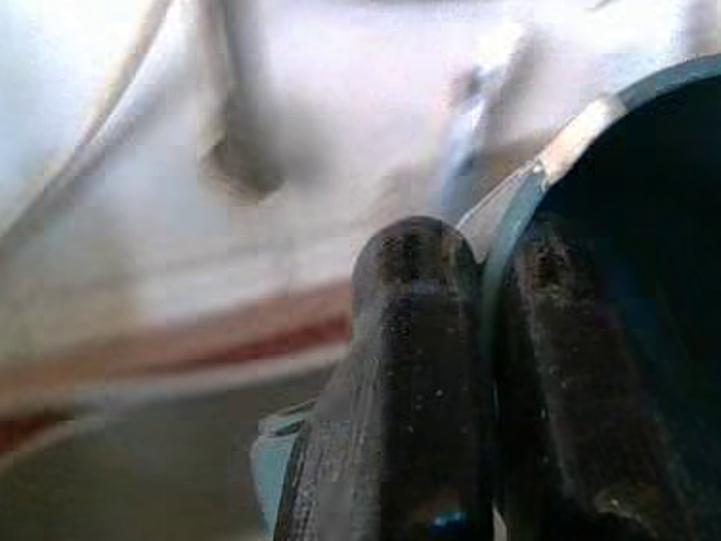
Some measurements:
sensor-to-pixel (530, 173) distance	7.8 cm.
less depth (pixel (699, 94) vs pixel (8, 354))	Pixel (699, 94).
lens-to-pixel (178, 41) distance	50.8 cm.
straight-line distance pixel (44, 457) to pixel (530, 173)	45.3 cm.
